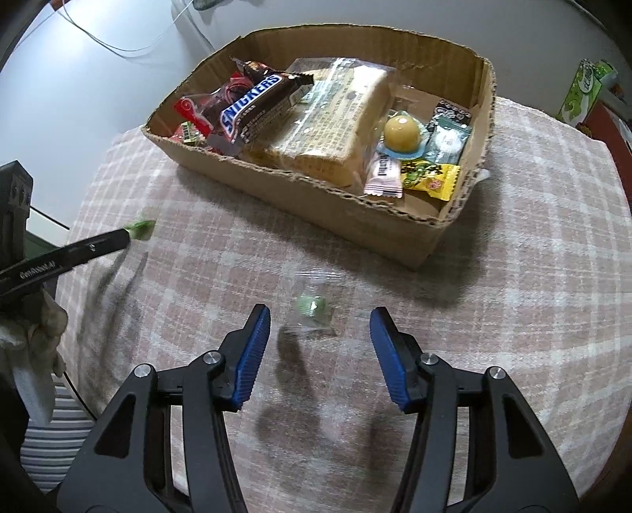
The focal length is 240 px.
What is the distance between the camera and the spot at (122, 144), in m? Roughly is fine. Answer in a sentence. The distance from the camera to the spot at (122, 144) is 0.30 m.
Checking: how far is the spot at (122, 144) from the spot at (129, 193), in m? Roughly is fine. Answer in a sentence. The 3D distance between the spot at (122, 144) and the spot at (129, 193) comes to 0.17 m.
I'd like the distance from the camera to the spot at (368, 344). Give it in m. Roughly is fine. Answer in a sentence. The camera sees the spot at (368, 344) at a depth of 0.12 m.
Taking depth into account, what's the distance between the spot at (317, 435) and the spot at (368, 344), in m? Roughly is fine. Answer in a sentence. Taking depth into account, the spot at (317, 435) and the spot at (368, 344) are 0.06 m apart.
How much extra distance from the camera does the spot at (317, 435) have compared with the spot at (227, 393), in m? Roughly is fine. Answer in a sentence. Depth-wise, the spot at (317, 435) exceeds the spot at (227, 393) by 0.05 m.
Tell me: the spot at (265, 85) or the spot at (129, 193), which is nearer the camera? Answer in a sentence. Looking at the spot at (265, 85) and the spot at (129, 193), the camera sits closer to the spot at (265, 85).
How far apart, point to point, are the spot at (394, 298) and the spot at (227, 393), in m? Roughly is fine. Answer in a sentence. Measured in 3D, the distance from the spot at (394, 298) to the spot at (227, 393) is 0.10 m.
